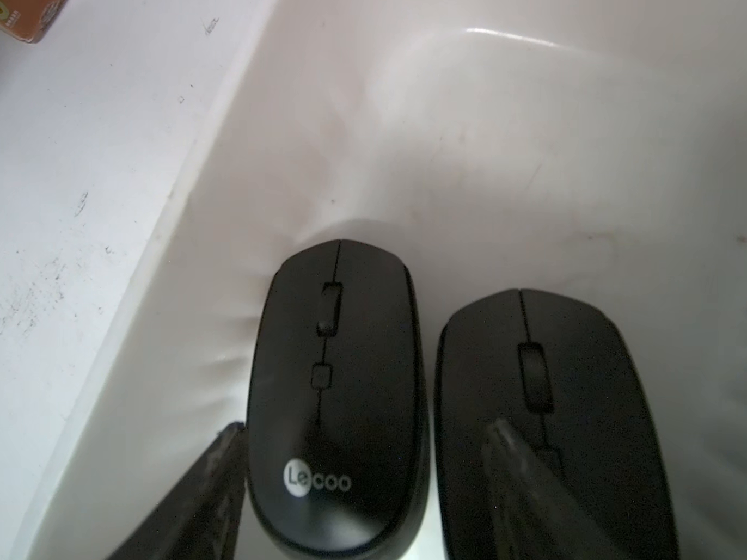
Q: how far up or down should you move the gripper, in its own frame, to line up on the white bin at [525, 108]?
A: up by 0.066 m
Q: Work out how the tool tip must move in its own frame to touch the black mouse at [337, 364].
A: left by 0.010 m, up by 0.003 m, forward by 0.022 m
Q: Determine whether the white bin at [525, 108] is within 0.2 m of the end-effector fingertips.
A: yes
